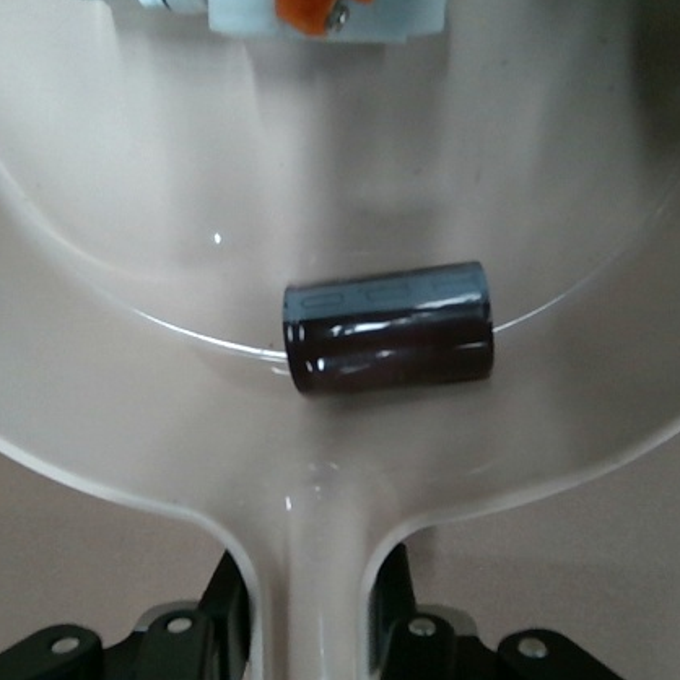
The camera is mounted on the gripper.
Between the dustpan handle and the dark cylinder, the one closer to the camera is the dustpan handle.
A gripper closing on the dark cylinder needs an opening of about 0.032 metres.
End to end, the dark cylinder spans about 0.056 metres.
As the crow flies, the dark cylinder near [391, 326] to the dustpan handle near [319, 618] is 0.077 metres.
